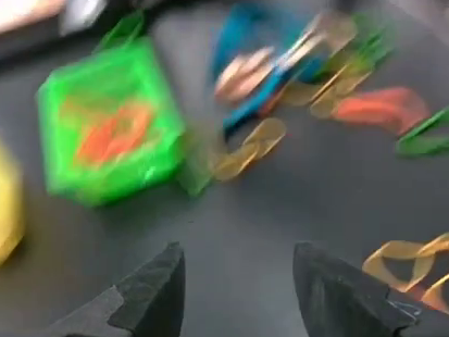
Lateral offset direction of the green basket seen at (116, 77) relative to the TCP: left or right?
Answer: Confirmed: left.
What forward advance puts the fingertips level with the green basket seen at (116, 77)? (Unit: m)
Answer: About 0.32 m.
